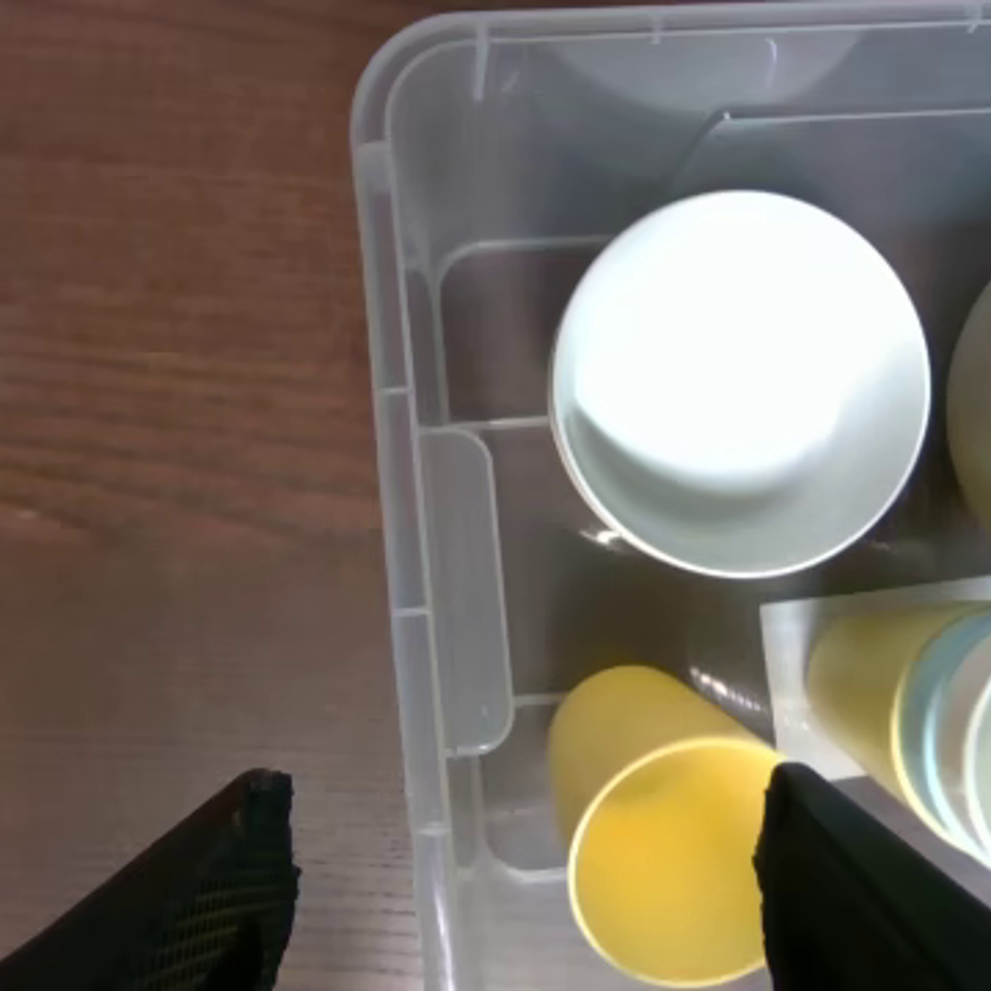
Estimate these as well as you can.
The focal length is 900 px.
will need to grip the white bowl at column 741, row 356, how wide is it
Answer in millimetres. 121 millimeters
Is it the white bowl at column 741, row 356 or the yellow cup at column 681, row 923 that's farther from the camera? The white bowl
